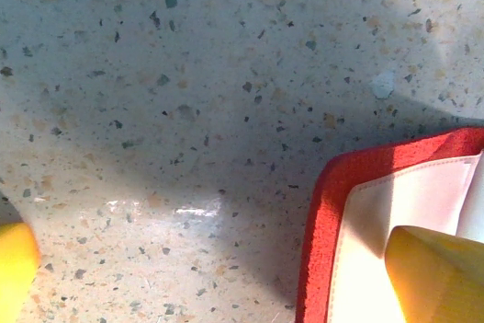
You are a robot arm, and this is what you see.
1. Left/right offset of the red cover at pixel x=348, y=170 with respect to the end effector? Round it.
4 cm right
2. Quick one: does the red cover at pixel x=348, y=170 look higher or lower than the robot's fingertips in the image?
higher
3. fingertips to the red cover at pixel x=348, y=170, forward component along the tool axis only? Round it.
1 cm
